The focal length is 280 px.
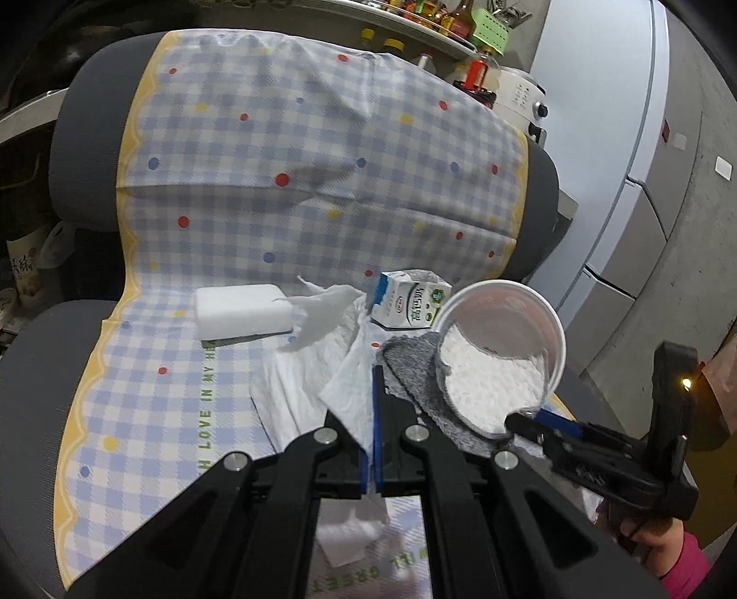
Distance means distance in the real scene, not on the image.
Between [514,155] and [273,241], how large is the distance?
15.47 inches

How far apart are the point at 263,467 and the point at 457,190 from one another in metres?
0.38

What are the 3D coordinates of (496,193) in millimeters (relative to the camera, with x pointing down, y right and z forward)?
(-178, 197, 375)

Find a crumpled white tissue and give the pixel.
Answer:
(322, 360)

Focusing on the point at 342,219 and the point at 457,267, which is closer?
the point at 342,219

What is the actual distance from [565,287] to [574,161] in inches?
14.05

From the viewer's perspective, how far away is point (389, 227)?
338 millimetres

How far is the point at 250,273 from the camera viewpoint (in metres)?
0.33

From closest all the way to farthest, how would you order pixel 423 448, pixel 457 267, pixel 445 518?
pixel 445 518
pixel 423 448
pixel 457 267

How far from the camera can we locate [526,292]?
249 mm

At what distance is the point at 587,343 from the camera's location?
722 mm

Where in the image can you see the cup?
(501,341)

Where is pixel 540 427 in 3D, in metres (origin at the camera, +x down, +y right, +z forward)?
(0.085, 0.126, 0.167)

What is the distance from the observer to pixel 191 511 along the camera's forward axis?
0.146 ft

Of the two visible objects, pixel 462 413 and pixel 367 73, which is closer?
pixel 462 413

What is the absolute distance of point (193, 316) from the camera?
0.930 feet

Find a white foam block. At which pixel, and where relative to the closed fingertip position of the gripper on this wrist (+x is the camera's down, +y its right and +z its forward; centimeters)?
(240, 314), offset (-3.1, -12.6, 13.0)

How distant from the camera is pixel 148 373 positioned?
199 mm

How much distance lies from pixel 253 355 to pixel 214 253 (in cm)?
14.3

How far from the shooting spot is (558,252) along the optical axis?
2.040ft

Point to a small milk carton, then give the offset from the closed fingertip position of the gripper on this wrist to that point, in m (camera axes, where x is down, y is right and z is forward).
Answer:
(409, 303), offset (-0.044, 0.056, 0.243)

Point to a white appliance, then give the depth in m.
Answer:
[520,101], 0.515 m
